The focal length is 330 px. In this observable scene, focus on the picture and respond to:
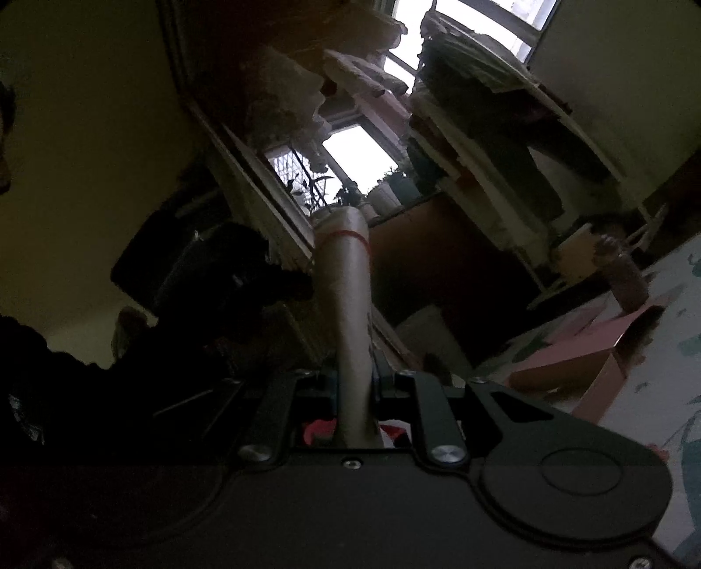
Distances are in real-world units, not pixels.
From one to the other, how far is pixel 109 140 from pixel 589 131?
110.44 inches

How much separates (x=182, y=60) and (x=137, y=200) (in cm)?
107.9

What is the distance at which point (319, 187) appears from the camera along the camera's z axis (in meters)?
2.184

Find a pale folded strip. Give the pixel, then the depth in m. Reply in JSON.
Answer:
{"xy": [348, 298], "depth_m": 0.127}

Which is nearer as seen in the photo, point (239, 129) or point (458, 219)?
point (239, 129)

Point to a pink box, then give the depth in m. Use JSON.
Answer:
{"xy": [583, 359], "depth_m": 0.461}

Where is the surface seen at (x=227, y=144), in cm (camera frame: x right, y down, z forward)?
(-67.2, -74.0, 153.9)

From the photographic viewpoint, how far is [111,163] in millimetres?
1658

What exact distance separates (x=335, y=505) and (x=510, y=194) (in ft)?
4.326

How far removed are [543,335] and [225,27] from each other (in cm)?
234.9

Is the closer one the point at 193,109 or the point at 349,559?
the point at 349,559

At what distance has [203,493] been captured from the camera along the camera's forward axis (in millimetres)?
43

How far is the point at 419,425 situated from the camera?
6.6cm

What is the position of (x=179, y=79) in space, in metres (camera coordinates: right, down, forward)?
(-1.117, -1.316, 1.577)

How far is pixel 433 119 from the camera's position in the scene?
4.261ft

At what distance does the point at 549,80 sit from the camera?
3.935 ft

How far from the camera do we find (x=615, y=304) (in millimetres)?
681

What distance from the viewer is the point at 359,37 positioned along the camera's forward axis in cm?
154.8

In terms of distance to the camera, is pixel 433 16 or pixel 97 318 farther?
pixel 97 318
